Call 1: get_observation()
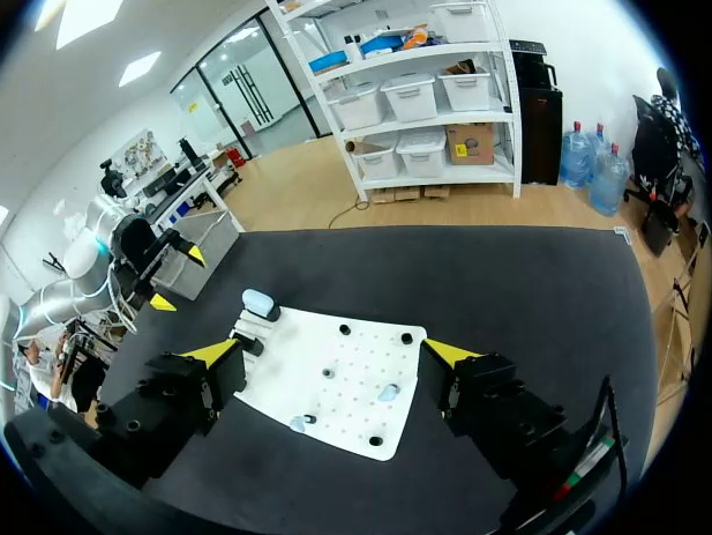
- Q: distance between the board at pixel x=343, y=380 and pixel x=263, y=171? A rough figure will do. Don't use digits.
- Three hundred fifty-nine centimetres
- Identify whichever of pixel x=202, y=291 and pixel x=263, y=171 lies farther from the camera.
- Pixel x=263, y=171
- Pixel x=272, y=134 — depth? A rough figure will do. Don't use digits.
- Three hundred fifty centimetres
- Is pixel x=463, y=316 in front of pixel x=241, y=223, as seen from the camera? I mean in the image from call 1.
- Yes
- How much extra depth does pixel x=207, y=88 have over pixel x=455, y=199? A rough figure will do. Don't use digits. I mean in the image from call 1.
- One hundred twenty-four centimetres
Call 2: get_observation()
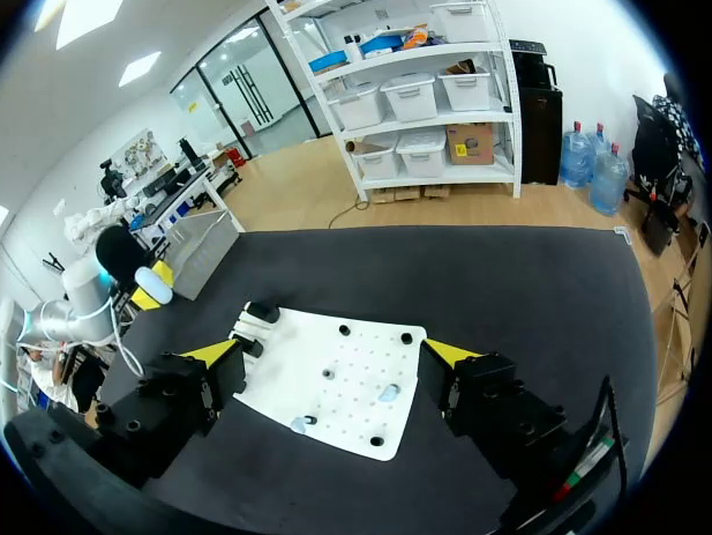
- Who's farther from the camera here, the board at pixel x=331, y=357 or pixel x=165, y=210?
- Pixel x=165, y=210
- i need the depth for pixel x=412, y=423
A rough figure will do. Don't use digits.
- Twenty-one centimetres
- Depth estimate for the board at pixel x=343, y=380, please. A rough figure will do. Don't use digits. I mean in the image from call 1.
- Twenty-six centimetres
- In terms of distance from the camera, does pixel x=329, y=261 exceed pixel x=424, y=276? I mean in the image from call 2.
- Yes
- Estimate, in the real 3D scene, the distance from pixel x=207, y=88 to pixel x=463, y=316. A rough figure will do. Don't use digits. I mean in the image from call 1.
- Four hundred eighty centimetres
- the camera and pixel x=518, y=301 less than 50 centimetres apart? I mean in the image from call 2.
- Yes
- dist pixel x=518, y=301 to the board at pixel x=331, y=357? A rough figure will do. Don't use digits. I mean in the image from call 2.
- Twenty-four centimetres
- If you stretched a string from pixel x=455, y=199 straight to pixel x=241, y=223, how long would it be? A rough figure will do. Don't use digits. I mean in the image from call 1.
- Two hundred five centimetres
